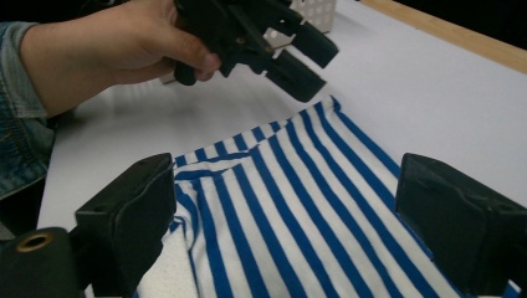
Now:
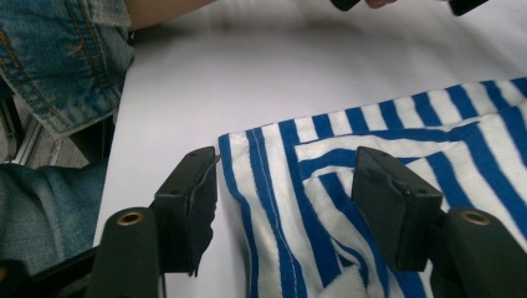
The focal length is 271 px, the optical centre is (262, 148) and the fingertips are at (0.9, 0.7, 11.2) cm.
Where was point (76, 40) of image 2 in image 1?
[5, 130]
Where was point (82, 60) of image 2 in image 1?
[11, 143]
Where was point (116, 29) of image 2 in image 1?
[35, 119]
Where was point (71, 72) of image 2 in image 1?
[1, 154]
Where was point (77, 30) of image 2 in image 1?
[6, 124]
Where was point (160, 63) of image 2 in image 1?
[77, 141]
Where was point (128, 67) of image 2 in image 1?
[52, 146]
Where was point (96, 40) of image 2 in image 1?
[20, 128]
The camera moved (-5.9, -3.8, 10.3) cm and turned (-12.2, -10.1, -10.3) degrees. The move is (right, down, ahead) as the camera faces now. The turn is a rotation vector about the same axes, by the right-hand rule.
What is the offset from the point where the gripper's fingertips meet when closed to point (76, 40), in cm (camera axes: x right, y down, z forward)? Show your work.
In image 1: (5, 130)
Lens distortion: small
Without the rotation = (5, 130) rotated by (12.2, 10.1, 10.3) degrees = (85, 38)
Parallax in x = 85 − 76 = 9 px, too small to triangulate
Estimated depth ≈ 16.5 cm
Right of the camera ≈ -11.5 cm
Down from the camera ≈ -6.7 cm
From the fingertips = (right, down, depth) − fingertips = (-11.5, -6.7, 16.5) − (0.9, 0.7, 11.2) = (-12.4, -7.4, 5.3) cm
If I closed now, would that point be between the fingertips? no
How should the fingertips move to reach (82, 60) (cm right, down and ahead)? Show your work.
In image 1: (11, 143)
Lens distortion: small, but the shift is too small to rely on once the turn is undone
Estimated depth ≈ 17.4 cm
Right of the camera ≈ -11.7 cm
Down from the camera ≈ -5.8 cm
From the fingertips = (right, down, depth) − fingertips = (-11.7, -5.8, 17.4) − (0.9, 0.7, 11.2) = (-12.6, -6.5, 6.2) cm
If I closed now, would that point be between the fingertips? no
